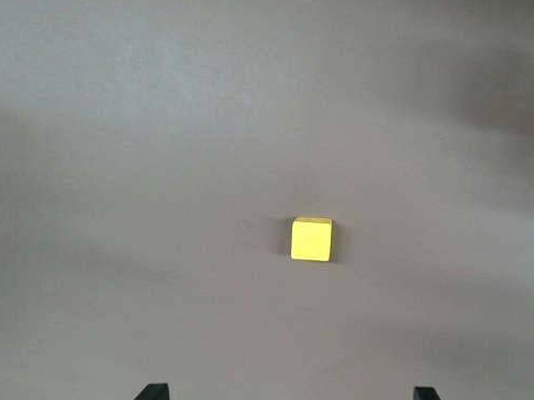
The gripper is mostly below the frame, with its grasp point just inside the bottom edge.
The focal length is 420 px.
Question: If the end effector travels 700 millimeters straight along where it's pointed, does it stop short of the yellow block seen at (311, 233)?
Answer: no

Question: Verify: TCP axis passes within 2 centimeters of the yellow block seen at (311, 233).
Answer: no

